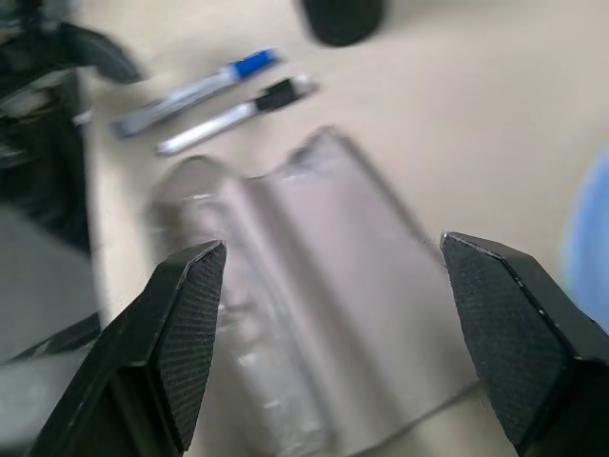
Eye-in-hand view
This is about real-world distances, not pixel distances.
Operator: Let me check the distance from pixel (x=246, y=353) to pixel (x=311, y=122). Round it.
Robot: 0.15 metres
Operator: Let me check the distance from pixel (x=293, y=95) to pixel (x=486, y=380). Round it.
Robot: 0.22 metres
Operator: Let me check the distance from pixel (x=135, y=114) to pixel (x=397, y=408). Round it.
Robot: 0.27 metres
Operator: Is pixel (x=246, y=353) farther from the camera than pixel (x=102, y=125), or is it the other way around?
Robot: Pixel (x=102, y=125)
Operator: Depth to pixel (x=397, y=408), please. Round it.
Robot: 0.15 metres
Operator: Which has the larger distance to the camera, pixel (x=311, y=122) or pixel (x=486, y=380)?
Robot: Pixel (x=311, y=122)
